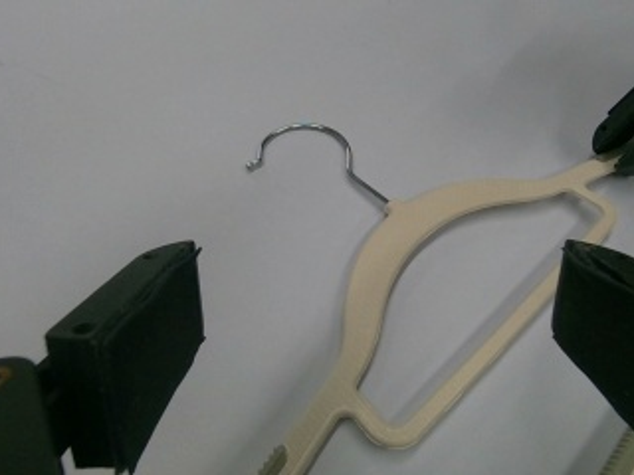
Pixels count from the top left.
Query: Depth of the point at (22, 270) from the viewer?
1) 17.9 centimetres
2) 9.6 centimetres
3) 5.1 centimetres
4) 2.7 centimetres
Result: 1
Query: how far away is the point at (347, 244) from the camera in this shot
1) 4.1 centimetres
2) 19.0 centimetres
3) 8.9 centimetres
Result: 2
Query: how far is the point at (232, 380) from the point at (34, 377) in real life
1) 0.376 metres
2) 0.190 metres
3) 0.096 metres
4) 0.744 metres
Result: 3
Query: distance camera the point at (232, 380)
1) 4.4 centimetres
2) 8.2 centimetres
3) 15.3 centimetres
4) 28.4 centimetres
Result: 3
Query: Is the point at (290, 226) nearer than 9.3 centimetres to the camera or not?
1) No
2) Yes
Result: 1
